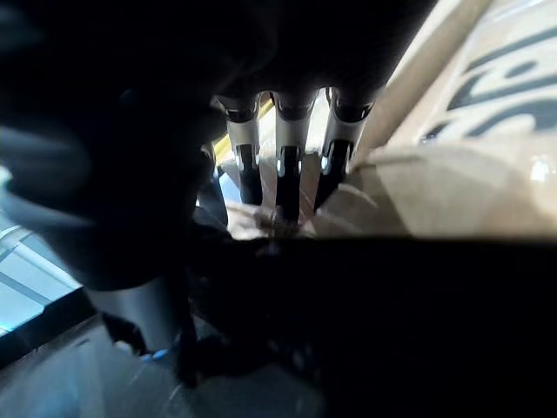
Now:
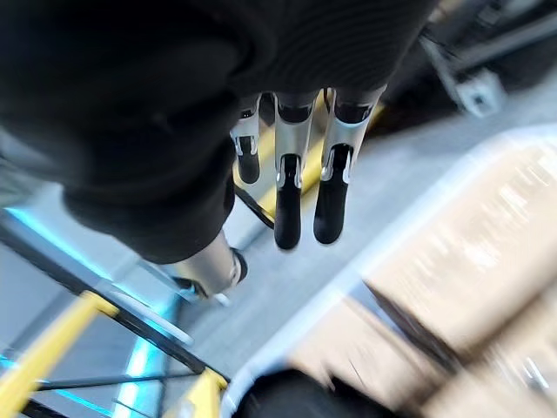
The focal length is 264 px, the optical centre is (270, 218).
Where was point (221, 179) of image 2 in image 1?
on the gripper
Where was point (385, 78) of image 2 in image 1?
on the gripper
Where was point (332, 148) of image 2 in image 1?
on the gripper
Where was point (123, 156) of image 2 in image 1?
on the gripper
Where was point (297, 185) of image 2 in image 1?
moved
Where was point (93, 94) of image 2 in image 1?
on the gripper
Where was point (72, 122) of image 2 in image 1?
on the gripper
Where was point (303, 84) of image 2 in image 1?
on the gripper
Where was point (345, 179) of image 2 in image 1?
moved
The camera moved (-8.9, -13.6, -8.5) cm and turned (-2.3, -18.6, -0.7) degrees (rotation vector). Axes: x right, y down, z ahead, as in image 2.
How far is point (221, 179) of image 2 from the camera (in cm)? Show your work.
In image 1: it moves with the camera, so can't triangulate
Depth by eye ≈ 7.3 cm
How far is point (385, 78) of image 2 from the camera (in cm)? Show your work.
In image 1: it moves with the camera, so can't triangulate
Depth by eye ≈ 7.4 cm
